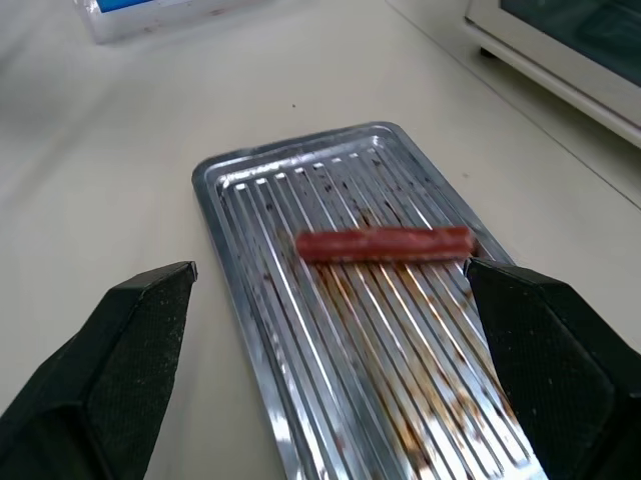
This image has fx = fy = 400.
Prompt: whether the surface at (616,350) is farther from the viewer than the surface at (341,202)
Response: no

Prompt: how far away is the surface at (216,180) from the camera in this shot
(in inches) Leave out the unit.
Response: 8.7

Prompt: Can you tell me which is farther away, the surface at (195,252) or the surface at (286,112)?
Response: surface at (286,112)

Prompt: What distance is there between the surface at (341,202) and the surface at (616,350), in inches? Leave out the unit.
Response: 6.5

